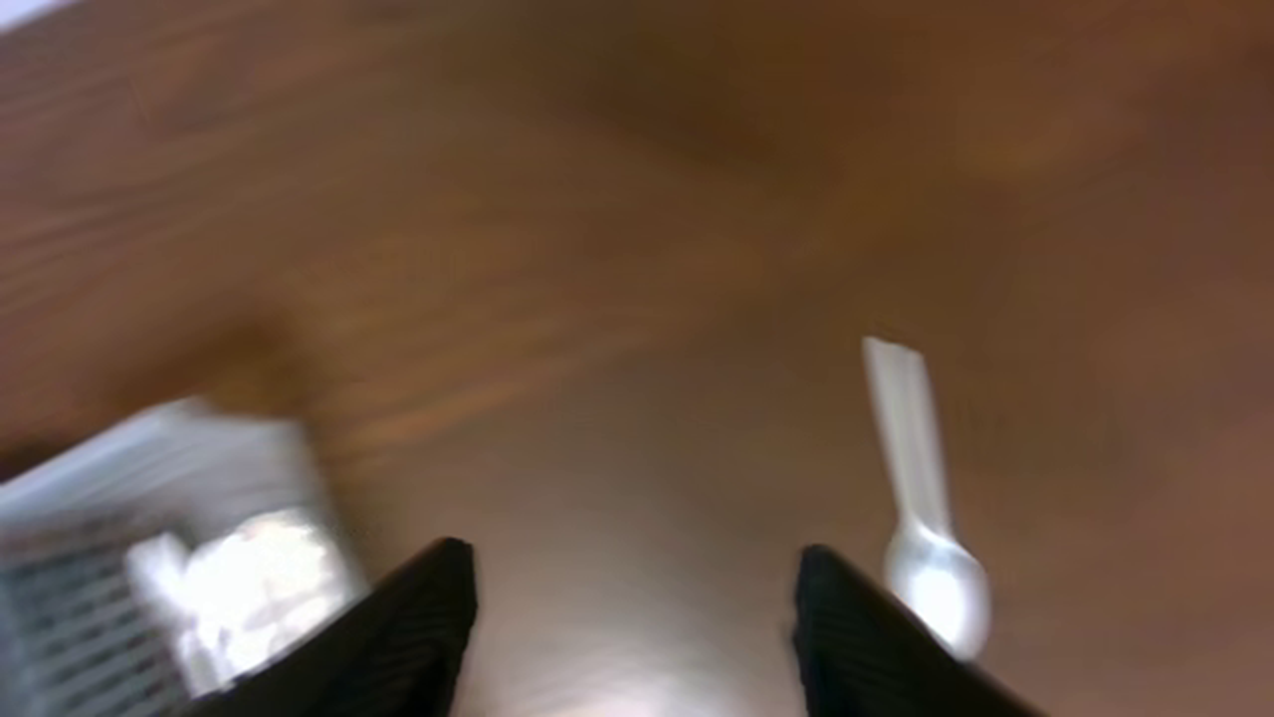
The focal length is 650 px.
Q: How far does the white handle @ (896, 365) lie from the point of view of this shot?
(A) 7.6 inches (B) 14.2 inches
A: B
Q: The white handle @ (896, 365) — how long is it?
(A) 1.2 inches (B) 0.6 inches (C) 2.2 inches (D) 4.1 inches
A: D
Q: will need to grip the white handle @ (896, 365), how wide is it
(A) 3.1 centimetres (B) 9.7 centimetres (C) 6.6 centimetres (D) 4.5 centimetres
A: A
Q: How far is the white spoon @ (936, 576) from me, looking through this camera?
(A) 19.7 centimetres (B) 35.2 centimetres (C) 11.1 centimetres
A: B
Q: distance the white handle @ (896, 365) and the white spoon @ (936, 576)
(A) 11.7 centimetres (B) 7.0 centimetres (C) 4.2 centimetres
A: A
